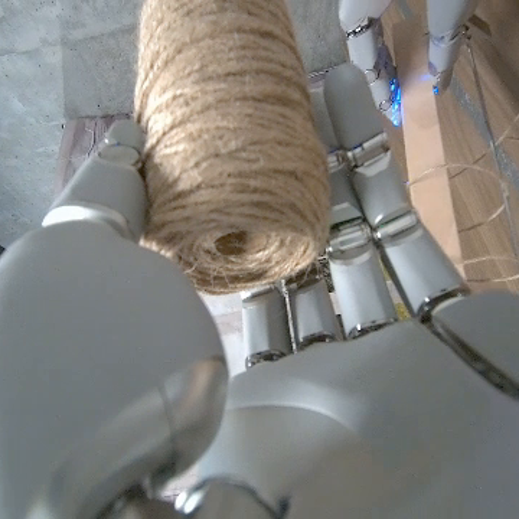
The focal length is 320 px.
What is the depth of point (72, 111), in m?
0.990
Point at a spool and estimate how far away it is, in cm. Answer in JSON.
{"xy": [228, 144], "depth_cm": 8.3}
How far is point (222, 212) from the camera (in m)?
0.083
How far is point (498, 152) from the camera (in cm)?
40.8
